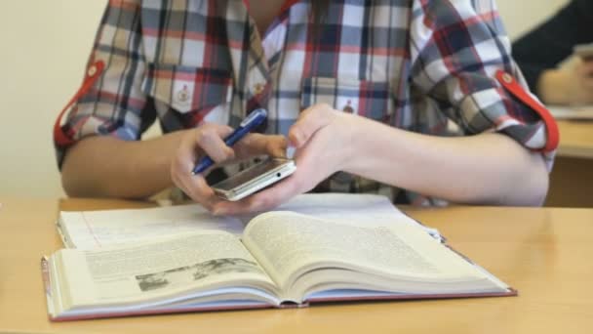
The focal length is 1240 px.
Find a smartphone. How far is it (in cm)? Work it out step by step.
Pixel: (254, 179)
Edges: (216, 193), (294, 162)
Span in the image = sqrt((294 - 216)**2 + (193 - 162)**2) = 84 px
Physical span ~ 8.3 cm
Depth = focal length * physical span / span in the image = 1240 * 8.3 / 84 = 122.5 cm
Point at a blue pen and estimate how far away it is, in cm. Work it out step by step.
Pixel: (234, 137)
Edges: (191, 173), (264, 109)
Span in the image = sqrt((264 - 191)**2 + (173 - 109)**2) = 97 px
Physical span ~ 9.7 cm
Depth = focal length * physical span / span in the image = 1240 * 9.7 / 97 = 124.0 cm
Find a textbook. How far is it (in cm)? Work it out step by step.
Pixel: (260, 268)
Edges: (46, 279), (510, 287)
Span in the image = sqrt((510 - 46)**2 + (287 - 279)**2) = 464 px
Physical span ~ 39.3 cm
Depth = focal length * physical span / span in the image = 1240 * 39.3 / 464 = 105.0 cm
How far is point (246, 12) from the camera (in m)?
1.493
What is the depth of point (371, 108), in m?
1.505
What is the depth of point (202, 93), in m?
1.503
